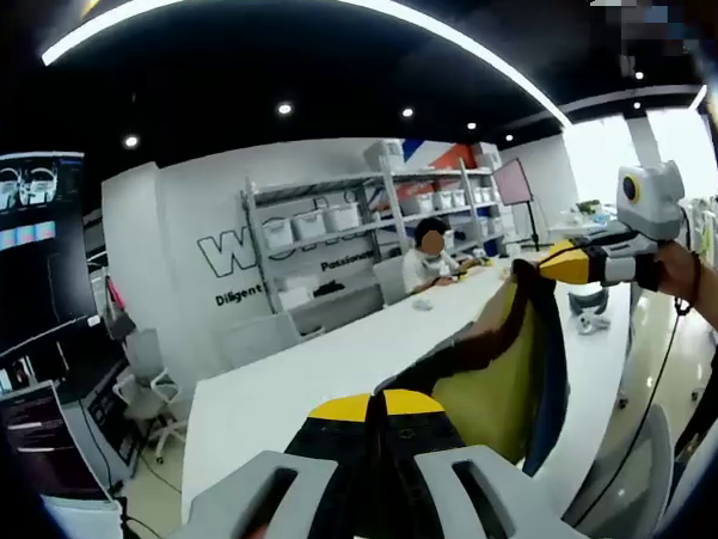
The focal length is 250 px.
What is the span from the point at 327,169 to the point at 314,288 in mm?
1640

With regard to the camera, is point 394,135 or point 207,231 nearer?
point 207,231

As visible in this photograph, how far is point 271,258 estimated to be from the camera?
2739 mm

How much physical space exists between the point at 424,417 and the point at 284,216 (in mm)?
2979

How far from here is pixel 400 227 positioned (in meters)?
2.75

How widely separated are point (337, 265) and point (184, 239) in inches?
73.25

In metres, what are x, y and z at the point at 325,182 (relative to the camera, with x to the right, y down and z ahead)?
(-0.345, -0.896, 2.487)

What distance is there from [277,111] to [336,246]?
1855 millimetres

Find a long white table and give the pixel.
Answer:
(299, 372)

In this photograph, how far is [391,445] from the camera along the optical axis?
0.06 metres

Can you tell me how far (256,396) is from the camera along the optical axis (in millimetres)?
752

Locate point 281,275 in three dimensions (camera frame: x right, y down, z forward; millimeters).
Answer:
(-879, 65, 2779)

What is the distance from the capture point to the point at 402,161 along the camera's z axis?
9.449 feet

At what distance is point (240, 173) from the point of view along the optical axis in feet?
8.45

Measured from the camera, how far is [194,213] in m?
2.30

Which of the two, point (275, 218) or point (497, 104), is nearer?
point (275, 218)

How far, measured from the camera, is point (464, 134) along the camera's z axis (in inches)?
166.17

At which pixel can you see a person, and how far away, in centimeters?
(428, 258), 185.3 centimeters

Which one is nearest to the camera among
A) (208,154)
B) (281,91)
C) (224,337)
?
(224,337)
